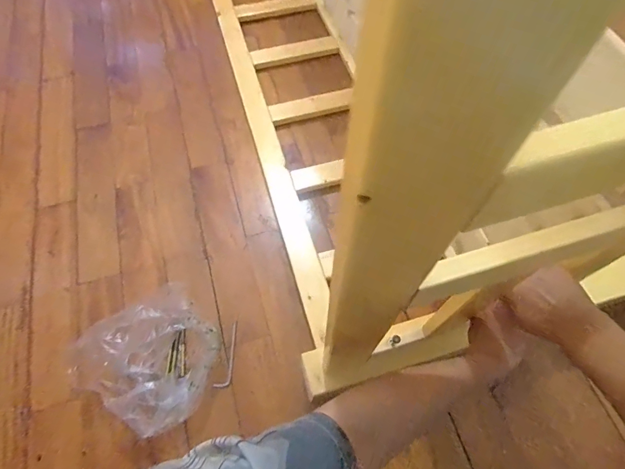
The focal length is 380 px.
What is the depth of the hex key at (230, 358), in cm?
71.9
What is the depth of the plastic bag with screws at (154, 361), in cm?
65.6
